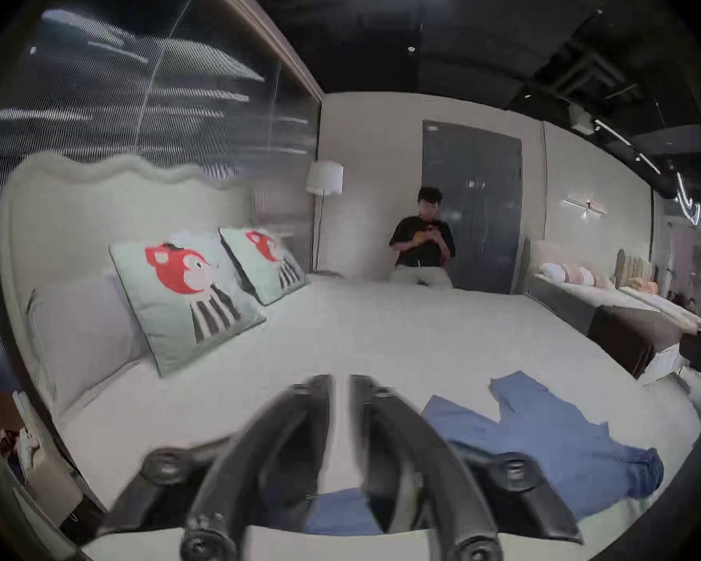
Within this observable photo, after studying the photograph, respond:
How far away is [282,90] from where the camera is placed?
164.5 centimetres

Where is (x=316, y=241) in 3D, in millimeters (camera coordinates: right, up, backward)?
(-460, 530, -3035)

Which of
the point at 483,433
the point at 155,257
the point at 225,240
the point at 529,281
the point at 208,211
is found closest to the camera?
the point at 483,433

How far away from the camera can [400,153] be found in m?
2.601

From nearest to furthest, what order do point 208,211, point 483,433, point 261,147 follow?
point 483,433 → point 208,211 → point 261,147

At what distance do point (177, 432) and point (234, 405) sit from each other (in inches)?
5.39

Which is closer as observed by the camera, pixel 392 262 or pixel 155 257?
pixel 155 257

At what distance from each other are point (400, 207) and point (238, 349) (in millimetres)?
2638

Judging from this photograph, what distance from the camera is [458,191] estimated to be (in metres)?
2.596

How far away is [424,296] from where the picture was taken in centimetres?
116.8

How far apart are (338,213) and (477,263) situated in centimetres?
198.4

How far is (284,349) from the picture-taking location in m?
0.610

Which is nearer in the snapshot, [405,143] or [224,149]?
[224,149]

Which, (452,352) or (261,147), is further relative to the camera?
(261,147)

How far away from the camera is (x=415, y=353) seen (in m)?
0.628

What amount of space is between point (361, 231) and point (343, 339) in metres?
2.374

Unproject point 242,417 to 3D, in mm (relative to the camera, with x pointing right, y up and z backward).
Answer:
(-206, -264, -356)

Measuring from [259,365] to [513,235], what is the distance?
3295mm

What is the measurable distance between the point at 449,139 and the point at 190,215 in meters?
3.001

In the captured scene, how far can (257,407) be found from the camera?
389 mm

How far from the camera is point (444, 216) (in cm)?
271.1

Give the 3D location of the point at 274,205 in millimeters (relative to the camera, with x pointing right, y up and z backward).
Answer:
(-687, 680, -1922)

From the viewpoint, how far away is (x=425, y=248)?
176.9cm
